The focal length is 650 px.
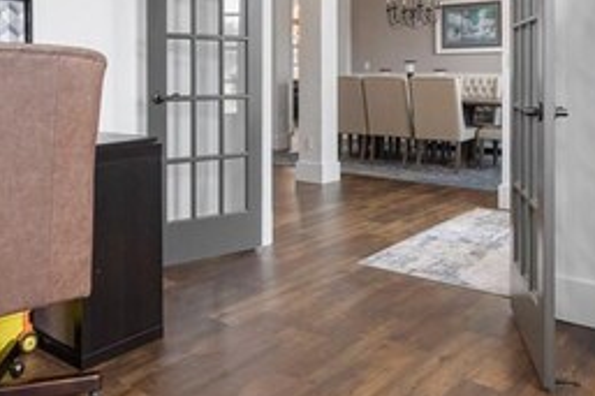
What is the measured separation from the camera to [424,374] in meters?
2.41

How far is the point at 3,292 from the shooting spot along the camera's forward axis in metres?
1.60

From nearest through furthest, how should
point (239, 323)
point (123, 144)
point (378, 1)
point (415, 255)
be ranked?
point (123, 144), point (239, 323), point (415, 255), point (378, 1)

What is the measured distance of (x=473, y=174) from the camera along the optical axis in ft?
21.0

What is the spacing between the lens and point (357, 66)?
9873 millimetres

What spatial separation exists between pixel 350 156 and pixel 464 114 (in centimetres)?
139

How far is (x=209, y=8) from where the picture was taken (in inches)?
139

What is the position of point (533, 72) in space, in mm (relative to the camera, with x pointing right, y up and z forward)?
(831, 462, 2401)

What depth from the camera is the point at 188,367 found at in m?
2.35

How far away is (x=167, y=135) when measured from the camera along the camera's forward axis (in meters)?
3.43

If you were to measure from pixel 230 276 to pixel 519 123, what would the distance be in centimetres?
154

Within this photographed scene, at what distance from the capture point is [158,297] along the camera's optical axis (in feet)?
8.36

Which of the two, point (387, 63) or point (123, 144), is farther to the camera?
point (387, 63)

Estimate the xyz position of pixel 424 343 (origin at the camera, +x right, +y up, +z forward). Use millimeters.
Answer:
(457, -519, 2653)

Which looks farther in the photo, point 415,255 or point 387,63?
point 387,63

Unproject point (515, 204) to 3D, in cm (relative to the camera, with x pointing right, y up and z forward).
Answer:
(91, 0, 296)

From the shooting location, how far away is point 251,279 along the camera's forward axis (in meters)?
3.32

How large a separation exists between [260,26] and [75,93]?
224 centimetres

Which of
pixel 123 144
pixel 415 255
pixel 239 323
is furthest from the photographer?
pixel 415 255

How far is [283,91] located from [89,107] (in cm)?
747

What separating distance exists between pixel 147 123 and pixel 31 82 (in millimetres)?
1950

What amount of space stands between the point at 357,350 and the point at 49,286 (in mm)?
1254
